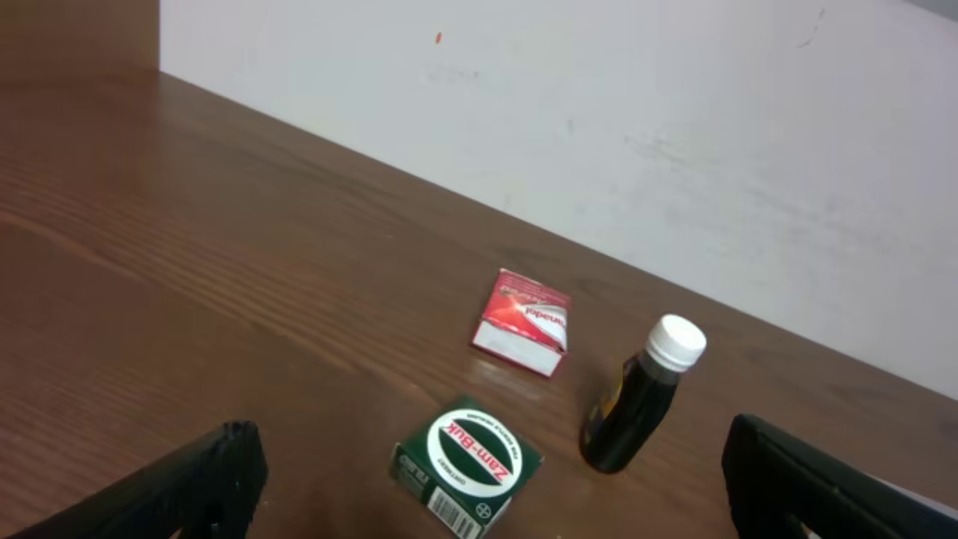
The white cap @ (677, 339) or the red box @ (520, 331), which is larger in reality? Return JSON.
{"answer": "red box"}

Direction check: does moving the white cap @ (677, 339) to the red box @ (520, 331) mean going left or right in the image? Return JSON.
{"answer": "left"}

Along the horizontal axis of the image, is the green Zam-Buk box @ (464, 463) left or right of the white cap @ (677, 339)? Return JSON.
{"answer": "left"}

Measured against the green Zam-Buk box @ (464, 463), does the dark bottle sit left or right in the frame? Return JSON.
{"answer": "right"}

